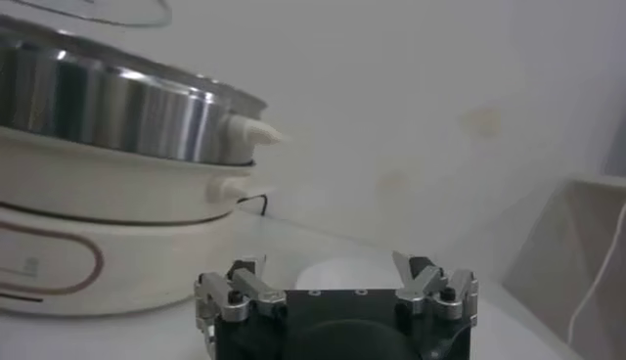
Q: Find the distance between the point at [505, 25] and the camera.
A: 64.0 cm
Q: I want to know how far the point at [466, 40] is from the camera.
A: 64.9 cm
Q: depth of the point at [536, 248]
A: 69.1 cm
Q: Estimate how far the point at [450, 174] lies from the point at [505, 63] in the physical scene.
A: 24.8 cm
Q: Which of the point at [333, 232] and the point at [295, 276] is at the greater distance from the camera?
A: the point at [333, 232]
